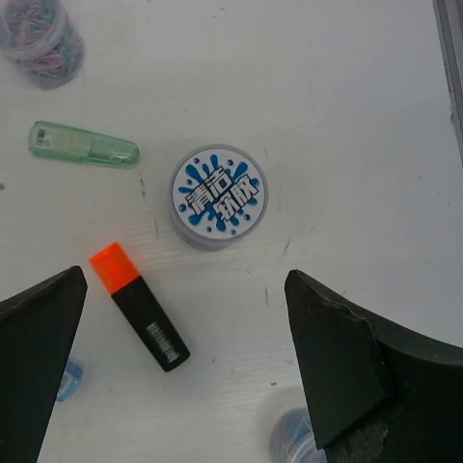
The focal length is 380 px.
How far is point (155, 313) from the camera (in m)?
0.28
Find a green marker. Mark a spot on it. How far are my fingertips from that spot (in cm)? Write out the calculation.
Where the fingertips would meet: at (183, 279), depth ≈ 14.9 cm
Green marker: at (50, 140), depth ≈ 29.0 cm
Ahead = object depth − fingertip depth = 29.0 − 14.9 = 14.1 cm
Right of the fingertips ≈ -10.9 cm
Down from the fingertips ≈ -9.1 cm
Distance = √(ahead² + right² + down²) = √(14.1² + (-10.9)² + (-9.1)²) = 20.0 cm
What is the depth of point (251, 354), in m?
0.30
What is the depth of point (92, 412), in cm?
28.8
